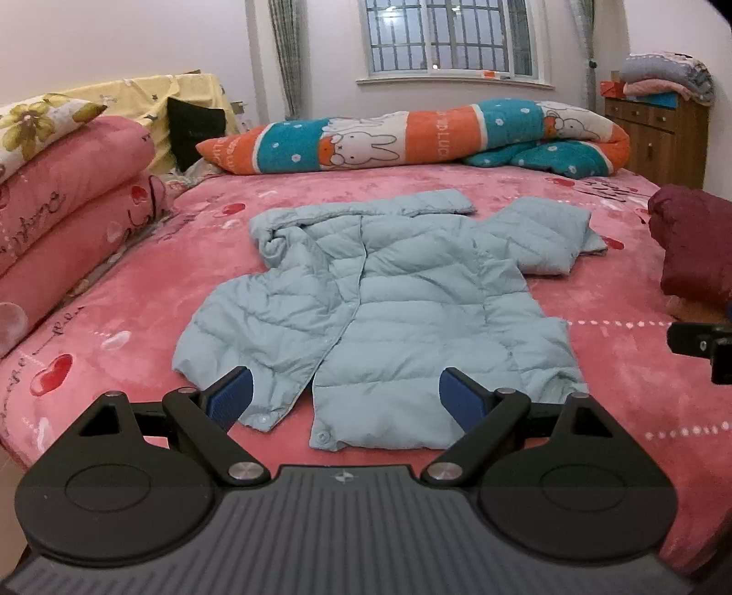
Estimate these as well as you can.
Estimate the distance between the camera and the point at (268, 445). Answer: about 0.214m
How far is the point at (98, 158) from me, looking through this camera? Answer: about 0.523m
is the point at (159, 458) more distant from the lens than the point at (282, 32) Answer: no
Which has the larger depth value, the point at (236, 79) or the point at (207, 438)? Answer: the point at (236, 79)
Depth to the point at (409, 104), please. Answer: about 2.327m
